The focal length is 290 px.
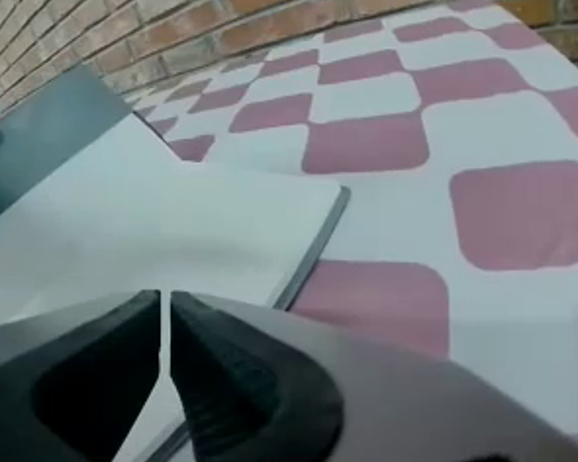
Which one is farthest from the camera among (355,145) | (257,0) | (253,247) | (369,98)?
(257,0)

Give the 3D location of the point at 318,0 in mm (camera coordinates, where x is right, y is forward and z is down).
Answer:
(69, 368, -322)

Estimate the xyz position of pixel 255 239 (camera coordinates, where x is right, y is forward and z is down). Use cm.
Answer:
(-1.8, 17.4, 0.5)

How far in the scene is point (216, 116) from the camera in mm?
320

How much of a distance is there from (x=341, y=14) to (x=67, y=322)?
1.582 feet

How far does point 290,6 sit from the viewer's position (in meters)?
0.38

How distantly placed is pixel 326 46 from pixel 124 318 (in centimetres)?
41.1

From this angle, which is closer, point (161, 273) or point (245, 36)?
point (161, 273)

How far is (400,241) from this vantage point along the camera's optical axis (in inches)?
6.15

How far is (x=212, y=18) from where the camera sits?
40.5cm

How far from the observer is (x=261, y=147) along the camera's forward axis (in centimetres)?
24.6

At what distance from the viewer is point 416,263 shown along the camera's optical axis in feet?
0.48

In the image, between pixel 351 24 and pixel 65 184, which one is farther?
pixel 351 24

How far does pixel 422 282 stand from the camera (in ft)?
0.46

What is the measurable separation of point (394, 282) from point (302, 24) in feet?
1.37

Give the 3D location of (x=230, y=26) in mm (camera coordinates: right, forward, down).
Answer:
(-75, 414, -335)

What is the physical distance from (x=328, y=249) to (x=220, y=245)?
2.37 inches

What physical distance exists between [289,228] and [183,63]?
1.574ft

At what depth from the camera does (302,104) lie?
10.92 inches

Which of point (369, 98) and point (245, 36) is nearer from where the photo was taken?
point (369, 98)

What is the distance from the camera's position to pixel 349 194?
0.606ft

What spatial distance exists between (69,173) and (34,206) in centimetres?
4.0

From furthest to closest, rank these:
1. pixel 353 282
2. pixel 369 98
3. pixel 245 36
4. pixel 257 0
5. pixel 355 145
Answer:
pixel 245 36
pixel 257 0
pixel 369 98
pixel 355 145
pixel 353 282
